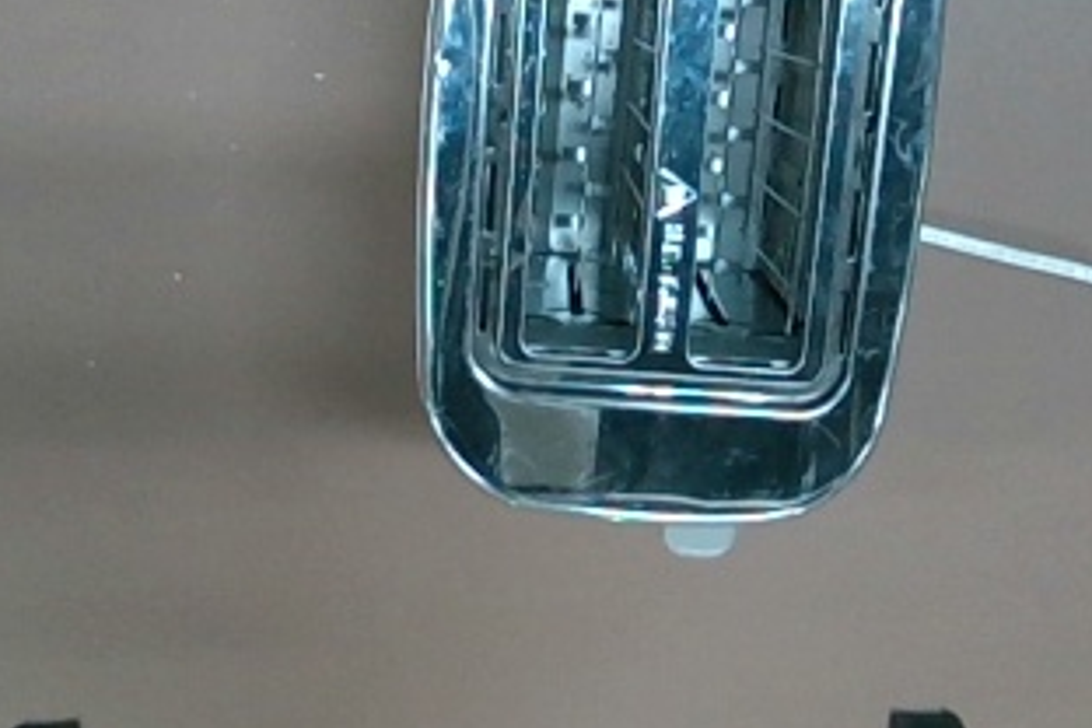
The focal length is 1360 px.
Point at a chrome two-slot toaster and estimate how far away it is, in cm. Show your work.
Pixel: (687, 155)
Edges: (423, 93), (929, 139)
Span in the image = sqrt((929 - 423)**2 + (139 - 93)**2) = 508 px
Actual span ~ 15.5 cm
Depth = focal length * actual span / span in the image = 1360 * 15.5 / 508 = 41.5 cm
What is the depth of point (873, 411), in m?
0.434
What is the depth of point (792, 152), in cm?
47.1
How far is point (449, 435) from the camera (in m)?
0.431
